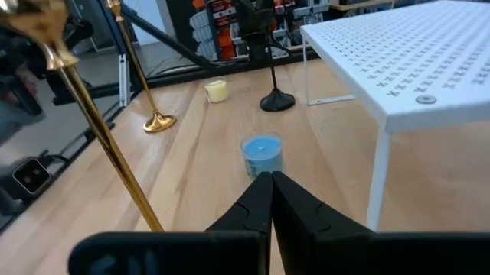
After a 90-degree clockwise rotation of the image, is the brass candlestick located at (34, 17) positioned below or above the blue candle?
above
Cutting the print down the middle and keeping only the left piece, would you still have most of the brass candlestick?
yes
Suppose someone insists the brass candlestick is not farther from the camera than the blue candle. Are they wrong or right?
right
